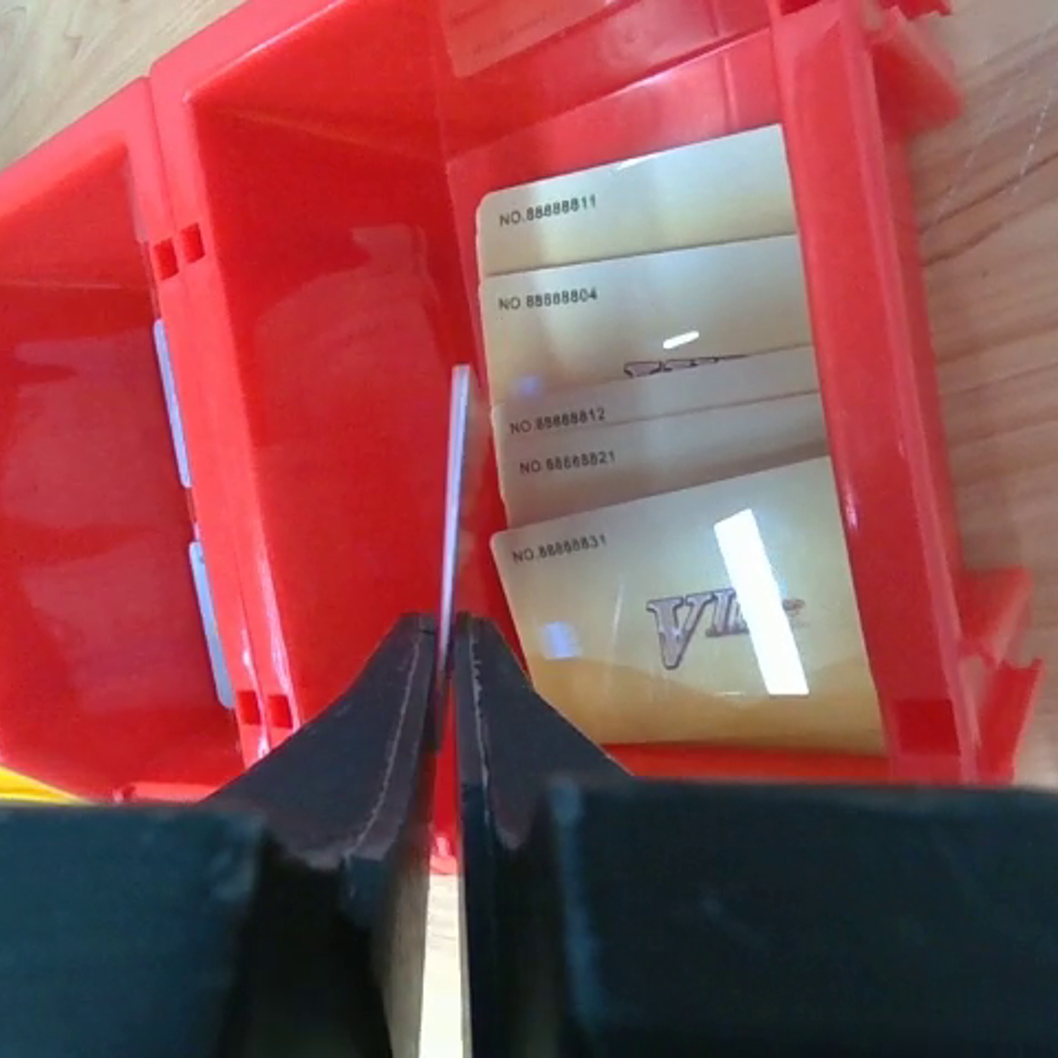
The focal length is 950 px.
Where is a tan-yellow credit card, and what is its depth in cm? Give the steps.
Pixel: (682, 589)
Edge pixels: (660, 496), (707, 740)
Apparent size = √((707 - 660)² + (740 - 496)²) = 248 px
Physical size ≈ 5.0 cm
Distance from the camera = focal length · physical size / apparent size = 950 · 5.0 / 248 = 19.2 cm
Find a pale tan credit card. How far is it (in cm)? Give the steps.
Pixel: (624, 318)
Edge pixels: (634, 258), (654, 371)
Apparent size = √((654 - 634)² + (371 - 258)²) = 115 px
Physical size ≈ 2.4 cm
Distance from the camera = focal length · physical size / apparent size = 950 · 2.4 / 115 = 19.8 cm
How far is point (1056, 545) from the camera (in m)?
0.167
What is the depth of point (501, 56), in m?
0.177
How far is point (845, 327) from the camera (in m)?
0.111
